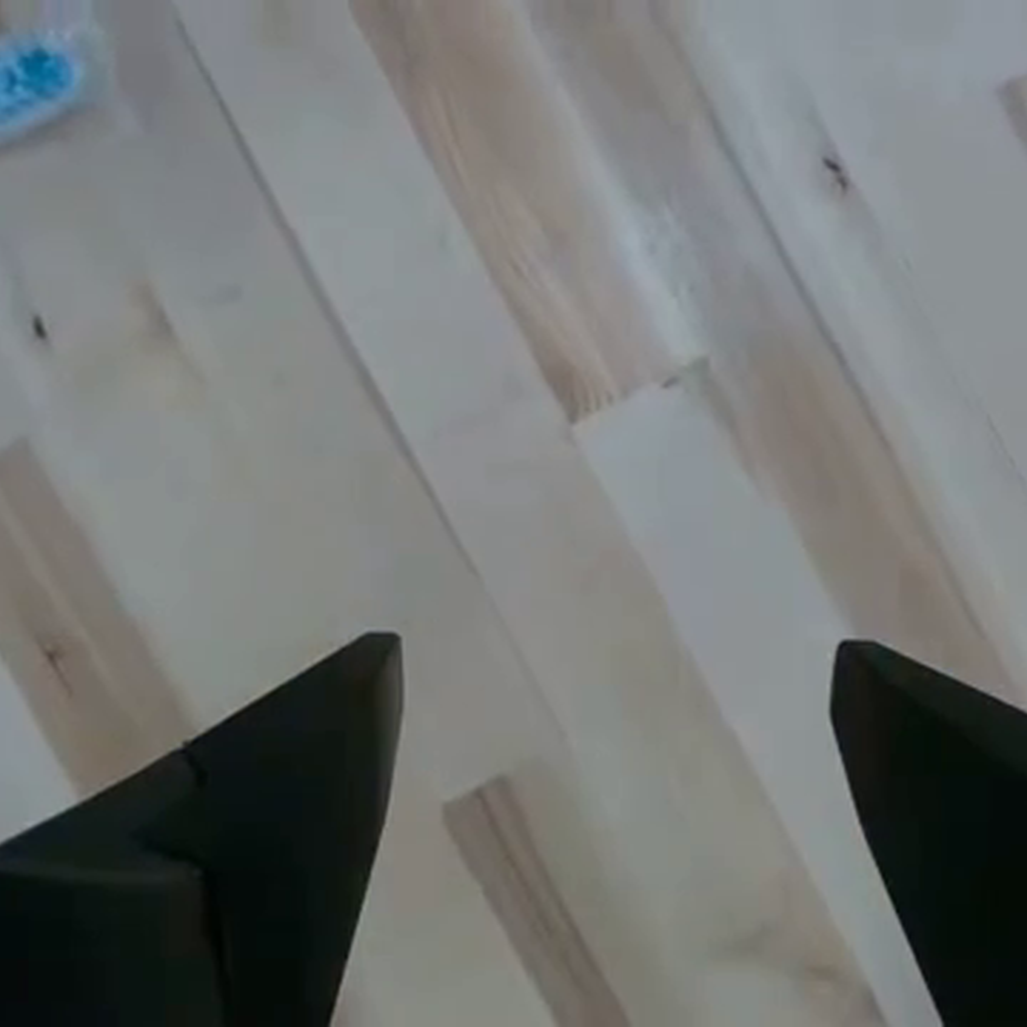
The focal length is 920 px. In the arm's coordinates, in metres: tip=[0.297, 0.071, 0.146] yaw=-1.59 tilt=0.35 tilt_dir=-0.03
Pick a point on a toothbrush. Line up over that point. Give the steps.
Toothbrush: at (7, 89)
Going straight down, the gripper lands at: (566, 579)
Error right in the picture: about -0.154 m
Error up in the picture: about 0.134 m
Picture right, in the arm's axes = (cos(yaw), sin(yaw)) = (cos(-1.59), sin(-1.59)) = (-0.019, -1.000)
Picture up, in the arm's axes = (-sin(yaw), cos(yaw)) = (1.000, -0.019)
Move = error right * picture right + error up * picture up = -0.154 * (-0.019, -1.000) + 0.134 * (1.000, -0.019) = (0.137, 0.151) m
Goal = tip + move = (0.297, 0.071) + (0.137, 0.151) = (0.434, 0.222) m
Length of the move = sqrt(0.137^2 + 0.151^2) = 0.204 m
Already lined up (within 0.02 m)? 0.204 >= 0.02, so no
